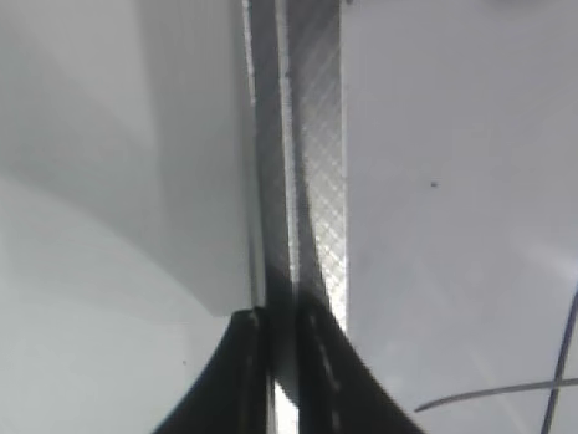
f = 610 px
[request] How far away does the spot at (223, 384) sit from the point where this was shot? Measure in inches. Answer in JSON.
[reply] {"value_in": 3.5}
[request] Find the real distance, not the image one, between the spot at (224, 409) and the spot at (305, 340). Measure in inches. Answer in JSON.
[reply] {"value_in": 1.0}
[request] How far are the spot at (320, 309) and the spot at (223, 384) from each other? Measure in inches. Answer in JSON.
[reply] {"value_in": 1.2}
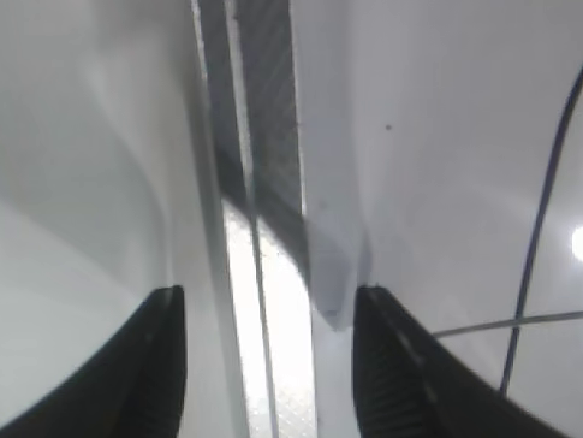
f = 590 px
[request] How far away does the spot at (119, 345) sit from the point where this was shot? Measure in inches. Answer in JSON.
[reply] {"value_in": 3.6}
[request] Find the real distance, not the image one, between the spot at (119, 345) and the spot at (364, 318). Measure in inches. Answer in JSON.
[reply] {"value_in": 1.7}
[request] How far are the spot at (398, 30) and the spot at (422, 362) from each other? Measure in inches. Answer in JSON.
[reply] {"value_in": 3.4}
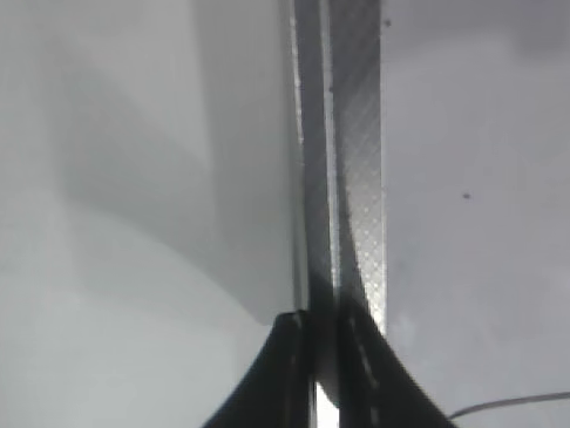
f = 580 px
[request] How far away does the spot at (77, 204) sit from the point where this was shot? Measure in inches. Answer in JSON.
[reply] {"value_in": 6.1}
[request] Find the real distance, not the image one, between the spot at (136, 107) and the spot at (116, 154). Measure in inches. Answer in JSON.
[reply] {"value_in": 0.5}
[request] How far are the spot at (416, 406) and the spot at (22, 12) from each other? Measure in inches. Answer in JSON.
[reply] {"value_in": 4.8}
